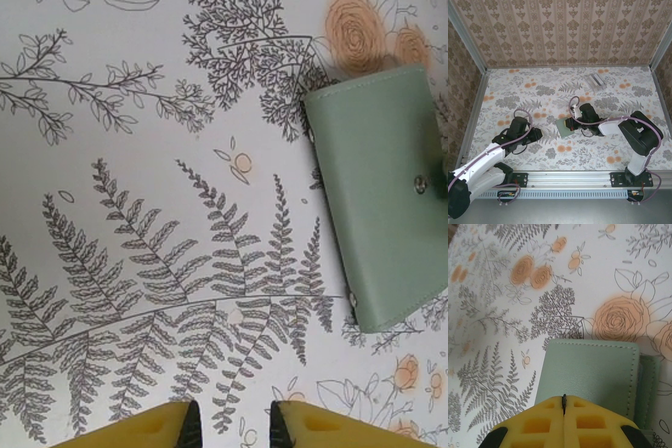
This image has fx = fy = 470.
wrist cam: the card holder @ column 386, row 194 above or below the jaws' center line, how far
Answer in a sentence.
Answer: For the arm to point straight at the card holder @ column 386, row 194, its up/down shift in the gripper's own frame is 4 millimetres up.
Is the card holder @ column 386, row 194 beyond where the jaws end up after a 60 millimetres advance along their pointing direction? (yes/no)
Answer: yes
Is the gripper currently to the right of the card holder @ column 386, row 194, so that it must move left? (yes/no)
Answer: no
